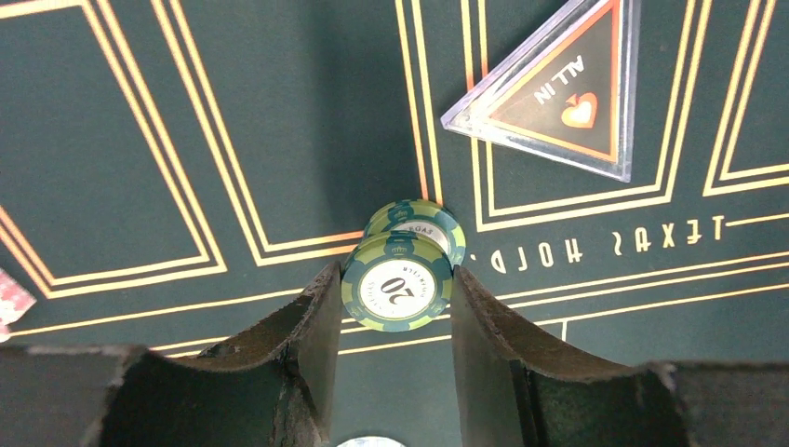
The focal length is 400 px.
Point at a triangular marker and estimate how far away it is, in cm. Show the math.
Location: (549, 106)
Edges: (480, 82), (634, 91)
Span in pixels = √((634 − 480)² + (91 − 82)²) = 154 px
Physical span ≈ 5.0 cm
Depth = focal length × physical span / span in pixels = 400 × 5.0 / 154 = 13.0 cm
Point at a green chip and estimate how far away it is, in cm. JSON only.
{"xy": [398, 265], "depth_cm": 13.5}
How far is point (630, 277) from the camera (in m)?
0.179
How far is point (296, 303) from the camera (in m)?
0.104
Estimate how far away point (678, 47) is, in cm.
13.1
